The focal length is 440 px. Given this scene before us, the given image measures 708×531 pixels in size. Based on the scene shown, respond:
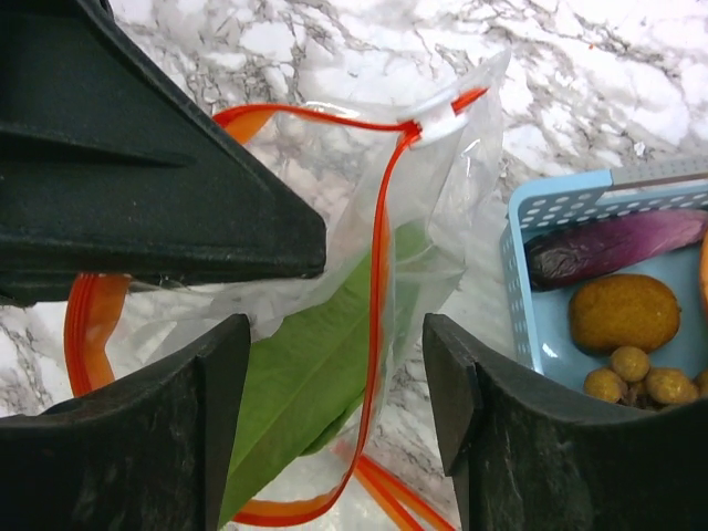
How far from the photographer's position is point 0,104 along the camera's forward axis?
3.54 inches

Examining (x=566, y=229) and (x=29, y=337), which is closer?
(x=566, y=229)

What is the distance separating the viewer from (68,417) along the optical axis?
0.217 ft

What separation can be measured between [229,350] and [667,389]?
0.836ft

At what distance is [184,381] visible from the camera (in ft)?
0.296

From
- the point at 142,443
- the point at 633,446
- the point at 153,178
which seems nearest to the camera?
the point at 633,446

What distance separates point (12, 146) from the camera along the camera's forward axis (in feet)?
0.278

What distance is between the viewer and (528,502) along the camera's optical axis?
2.66 inches

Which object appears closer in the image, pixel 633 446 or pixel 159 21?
pixel 633 446

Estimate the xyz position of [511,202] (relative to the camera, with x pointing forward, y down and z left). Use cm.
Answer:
(27.2, -4.0, -9.7)

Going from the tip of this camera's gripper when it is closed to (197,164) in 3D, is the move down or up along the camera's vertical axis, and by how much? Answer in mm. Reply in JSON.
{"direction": "up", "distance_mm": 41}

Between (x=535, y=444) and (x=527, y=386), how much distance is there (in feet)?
0.077

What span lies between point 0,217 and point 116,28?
0.161 ft

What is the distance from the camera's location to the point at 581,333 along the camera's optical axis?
0.988 ft

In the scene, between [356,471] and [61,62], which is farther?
[356,471]

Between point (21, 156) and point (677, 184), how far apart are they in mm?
350

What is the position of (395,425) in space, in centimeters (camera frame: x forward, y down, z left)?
(33.7, 12.2, -3.1)

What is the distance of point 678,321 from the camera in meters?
0.289

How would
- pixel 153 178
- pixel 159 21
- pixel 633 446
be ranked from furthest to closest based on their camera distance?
pixel 159 21, pixel 153 178, pixel 633 446

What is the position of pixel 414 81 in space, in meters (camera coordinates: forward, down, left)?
(0.386, -0.165, -0.052)

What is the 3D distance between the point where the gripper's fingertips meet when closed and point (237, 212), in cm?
6.5

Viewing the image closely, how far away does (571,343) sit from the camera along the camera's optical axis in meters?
0.326

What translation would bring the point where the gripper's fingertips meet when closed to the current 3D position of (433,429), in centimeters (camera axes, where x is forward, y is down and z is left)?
(18.4, 10.6, -6.6)

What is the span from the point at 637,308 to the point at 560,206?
8.4 cm

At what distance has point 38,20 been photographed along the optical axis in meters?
0.097

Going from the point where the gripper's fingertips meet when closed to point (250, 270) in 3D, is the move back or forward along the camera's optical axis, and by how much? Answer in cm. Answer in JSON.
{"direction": "back", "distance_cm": 5.4}

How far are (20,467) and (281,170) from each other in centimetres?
35.6
